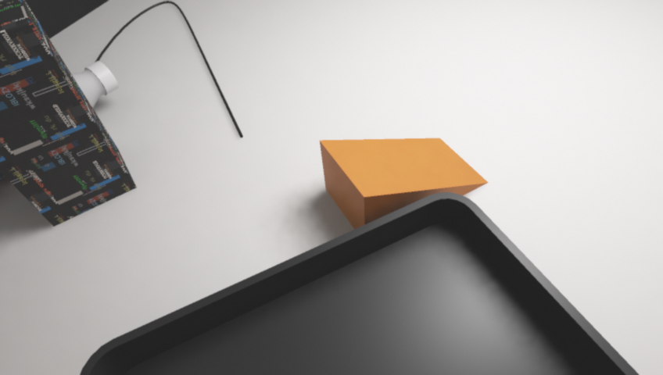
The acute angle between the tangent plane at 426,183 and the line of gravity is 65°.
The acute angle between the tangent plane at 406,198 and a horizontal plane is 90°.
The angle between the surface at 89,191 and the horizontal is 90°.
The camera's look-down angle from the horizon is 49°.
